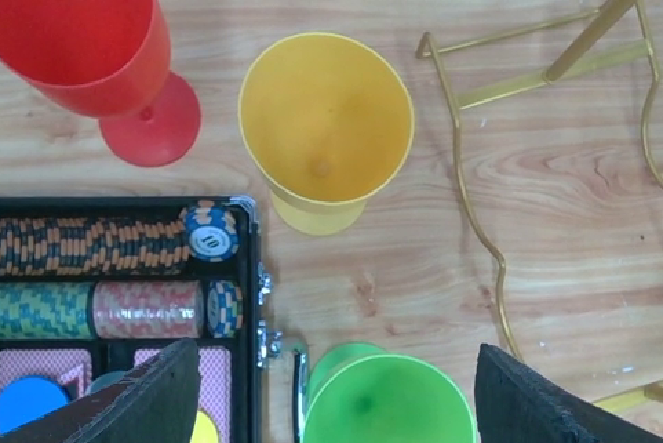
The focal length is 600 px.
is the green cup right of the gripper? Return a boolean.
True
To reach the red goblet, which vertical direction in the picture must the green cup travel?
up
Which direction, right or left, would a robot push the red goblet to get it to the green cup?
right
